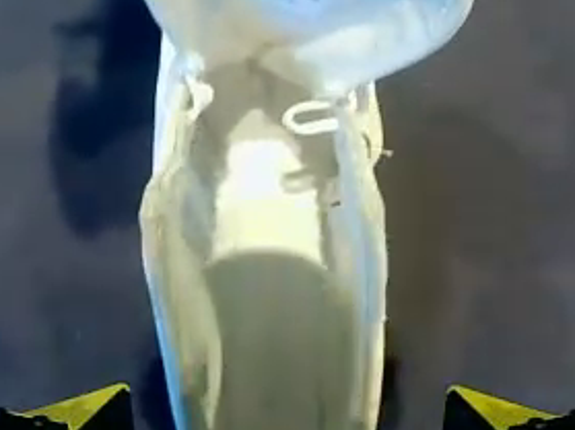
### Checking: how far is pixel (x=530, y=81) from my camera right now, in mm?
Approximately 241 mm.

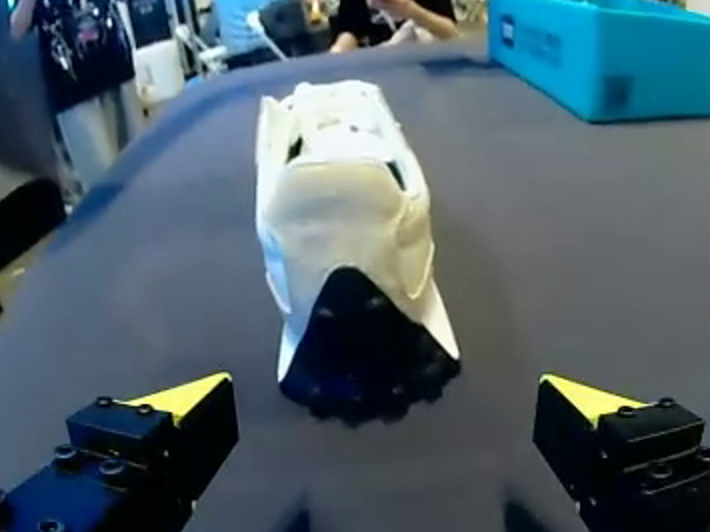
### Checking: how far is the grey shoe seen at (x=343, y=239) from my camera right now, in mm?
Approximately 153 mm.

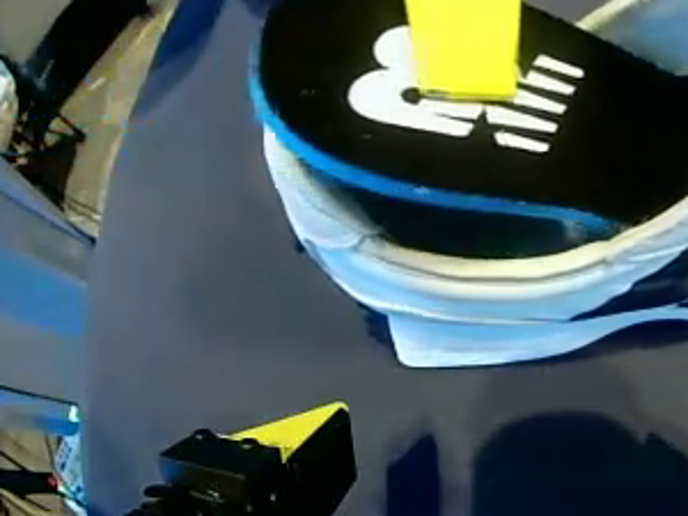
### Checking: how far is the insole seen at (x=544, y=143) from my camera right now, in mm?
Approximately 95 mm.

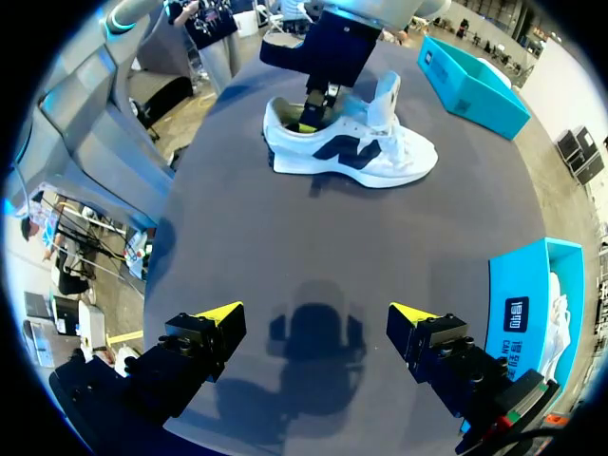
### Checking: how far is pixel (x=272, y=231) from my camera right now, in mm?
Approximately 298 mm.

